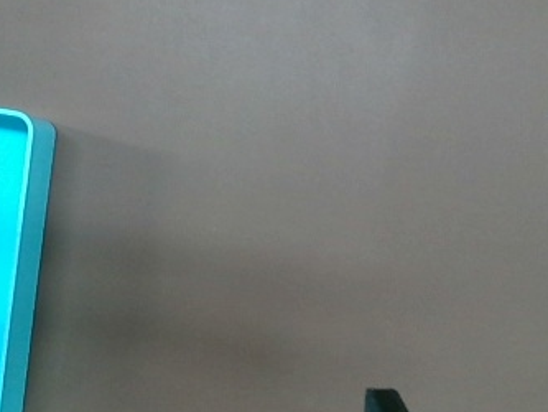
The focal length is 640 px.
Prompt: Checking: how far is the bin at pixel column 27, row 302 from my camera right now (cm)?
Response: 56.1cm.

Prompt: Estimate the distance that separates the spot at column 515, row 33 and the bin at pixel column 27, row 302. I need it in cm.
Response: 50.9cm.

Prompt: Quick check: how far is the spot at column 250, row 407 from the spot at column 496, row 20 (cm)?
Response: 43.1cm.

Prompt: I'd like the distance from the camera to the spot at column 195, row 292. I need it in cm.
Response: 60.9cm.

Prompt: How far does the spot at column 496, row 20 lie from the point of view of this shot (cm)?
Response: 59.5cm.

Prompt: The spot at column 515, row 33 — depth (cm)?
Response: 59.9cm.

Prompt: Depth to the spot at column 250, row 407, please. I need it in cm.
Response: 62.9cm.

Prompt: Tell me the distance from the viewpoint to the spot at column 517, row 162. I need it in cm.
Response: 61.6cm.

